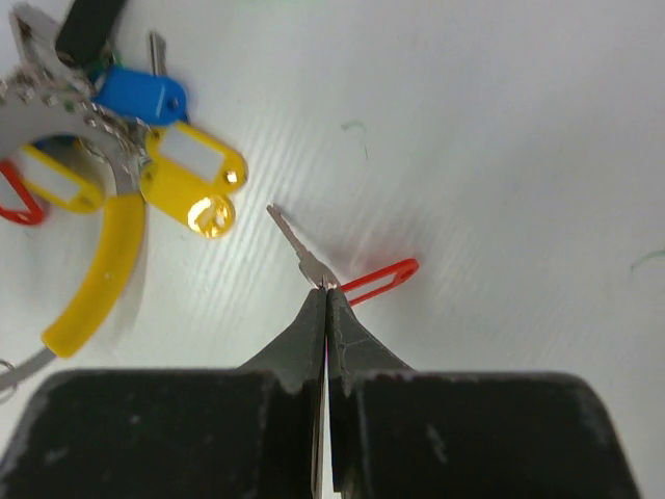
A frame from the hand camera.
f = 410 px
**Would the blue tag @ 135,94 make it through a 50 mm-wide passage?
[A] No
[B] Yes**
B

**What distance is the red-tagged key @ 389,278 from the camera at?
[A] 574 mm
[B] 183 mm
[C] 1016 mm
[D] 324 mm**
B

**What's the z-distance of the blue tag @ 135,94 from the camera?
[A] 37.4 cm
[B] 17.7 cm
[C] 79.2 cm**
B

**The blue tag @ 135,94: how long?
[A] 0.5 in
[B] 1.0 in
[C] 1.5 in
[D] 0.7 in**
C

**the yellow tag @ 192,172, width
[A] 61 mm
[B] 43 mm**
B

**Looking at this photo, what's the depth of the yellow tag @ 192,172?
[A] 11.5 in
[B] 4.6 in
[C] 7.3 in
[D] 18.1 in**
C

